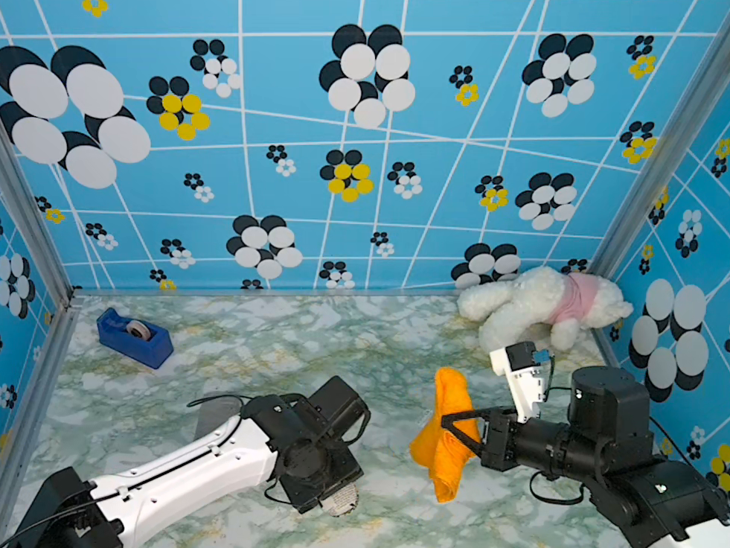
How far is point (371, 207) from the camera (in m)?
1.115
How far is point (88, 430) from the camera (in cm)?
102.2
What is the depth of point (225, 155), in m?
1.018
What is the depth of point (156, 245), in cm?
118.0
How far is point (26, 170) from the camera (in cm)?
103.1
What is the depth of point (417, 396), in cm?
105.4
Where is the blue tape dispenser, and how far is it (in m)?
(150, 345), 1.072 m
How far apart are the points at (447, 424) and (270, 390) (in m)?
0.437
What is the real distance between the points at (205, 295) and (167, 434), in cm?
34.9
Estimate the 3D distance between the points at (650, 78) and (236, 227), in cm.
77.0
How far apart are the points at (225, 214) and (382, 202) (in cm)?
31.9
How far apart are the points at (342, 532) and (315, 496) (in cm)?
20.9
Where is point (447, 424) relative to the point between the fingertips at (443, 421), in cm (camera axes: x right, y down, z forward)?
0.2, 0.1, -1.2
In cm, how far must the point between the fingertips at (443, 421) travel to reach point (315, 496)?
19.4
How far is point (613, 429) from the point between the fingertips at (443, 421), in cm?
21.3
